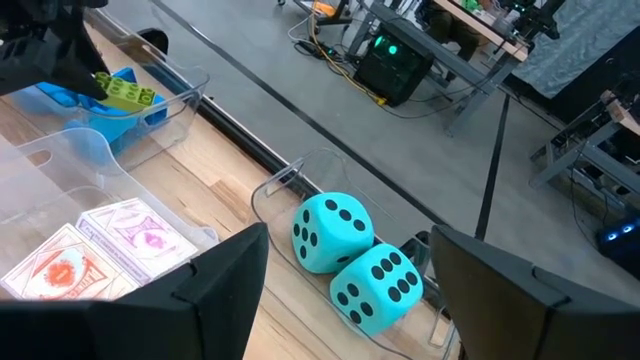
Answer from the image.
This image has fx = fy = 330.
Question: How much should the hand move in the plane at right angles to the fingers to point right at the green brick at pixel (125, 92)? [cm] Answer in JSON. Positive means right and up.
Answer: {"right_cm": -23.8, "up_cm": 2.0}

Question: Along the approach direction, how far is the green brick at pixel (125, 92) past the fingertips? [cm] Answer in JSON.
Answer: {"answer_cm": 29.4}

